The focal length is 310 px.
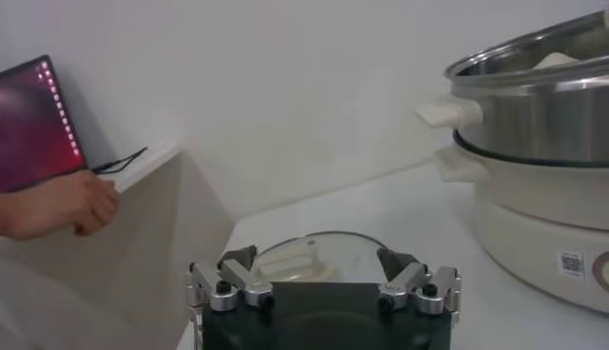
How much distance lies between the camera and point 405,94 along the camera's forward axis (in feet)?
2.012

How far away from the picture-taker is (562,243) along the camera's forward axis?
0.258 meters

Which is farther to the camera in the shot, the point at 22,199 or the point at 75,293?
the point at 75,293

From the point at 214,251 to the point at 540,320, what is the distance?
656 mm

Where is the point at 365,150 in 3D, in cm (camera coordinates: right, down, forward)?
(12.6, -5.4, 65.8)

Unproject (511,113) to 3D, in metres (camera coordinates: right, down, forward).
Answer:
(0.163, -0.050, 0.246)

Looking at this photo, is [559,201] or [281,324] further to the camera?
[559,201]

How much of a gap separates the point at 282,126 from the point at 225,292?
52.4 cm

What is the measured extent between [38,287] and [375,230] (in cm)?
91.1

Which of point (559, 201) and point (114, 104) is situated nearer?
point (559, 201)

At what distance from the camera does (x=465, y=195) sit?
50.0 centimetres

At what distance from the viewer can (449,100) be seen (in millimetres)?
308

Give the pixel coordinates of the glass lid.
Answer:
(313,258)

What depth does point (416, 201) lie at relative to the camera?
53.6 cm

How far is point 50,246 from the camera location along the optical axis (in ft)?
2.547

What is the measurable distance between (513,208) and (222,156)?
0.545 meters

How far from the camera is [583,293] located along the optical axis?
0.262 m

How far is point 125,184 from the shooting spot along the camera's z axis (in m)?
0.491
